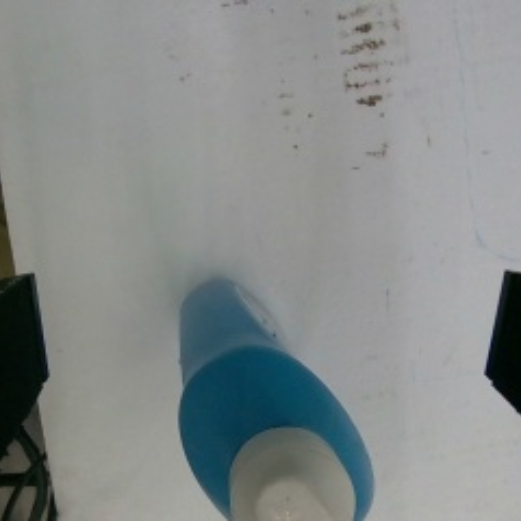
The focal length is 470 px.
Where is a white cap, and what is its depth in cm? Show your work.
Position in the image: (289, 476)
Opposite edges: (231, 474), (348, 474)
Size in pixels = 348 - 231 = 117 px
Actual size ~ 3.0 cm
Depth = focal length * actual size / size in pixels = 470 * 3.0 / 117 = 12.1 cm
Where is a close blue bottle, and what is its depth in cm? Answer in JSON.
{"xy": [274, 448], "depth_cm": 12.2}
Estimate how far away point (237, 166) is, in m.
0.301
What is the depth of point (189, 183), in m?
0.301
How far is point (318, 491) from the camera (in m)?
0.113
